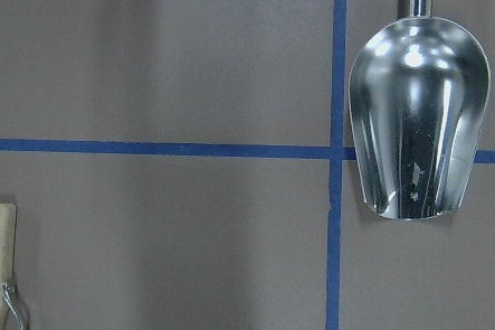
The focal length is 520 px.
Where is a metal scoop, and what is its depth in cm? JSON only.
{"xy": [420, 78], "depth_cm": 35.6}
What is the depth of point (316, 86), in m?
0.412
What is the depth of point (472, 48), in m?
0.353
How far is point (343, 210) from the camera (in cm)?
40.2
